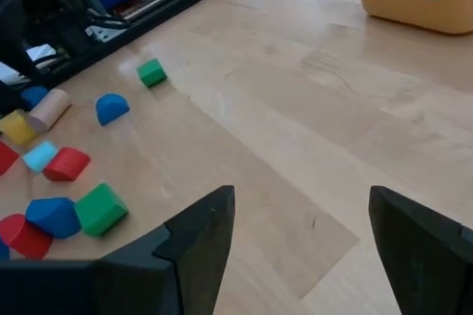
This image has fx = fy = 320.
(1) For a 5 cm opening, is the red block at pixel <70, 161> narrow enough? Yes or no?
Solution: Yes
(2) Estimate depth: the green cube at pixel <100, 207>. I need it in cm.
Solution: 24.1 cm
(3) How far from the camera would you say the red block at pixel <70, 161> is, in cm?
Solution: 31.8 cm
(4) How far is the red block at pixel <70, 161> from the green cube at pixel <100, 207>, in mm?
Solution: 111 mm
